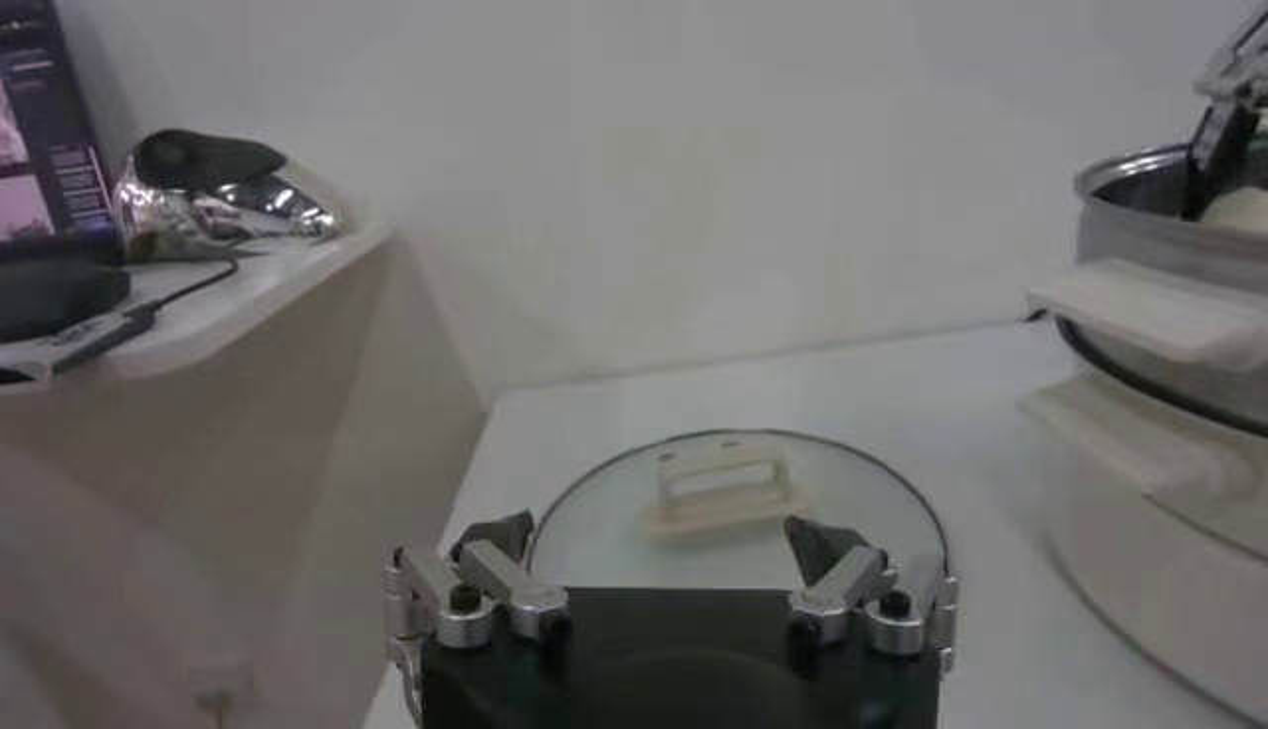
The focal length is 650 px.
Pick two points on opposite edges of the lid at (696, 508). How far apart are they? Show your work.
True size ≈ 27.9 cm
Endpoints: (552, 507), (932, 512)
Apparent size = sqrt((932 - 552)^2 + (512 - 507)^2) = 380 px
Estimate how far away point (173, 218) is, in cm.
57.5
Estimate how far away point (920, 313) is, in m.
0.699
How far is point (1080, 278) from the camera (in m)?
0.277
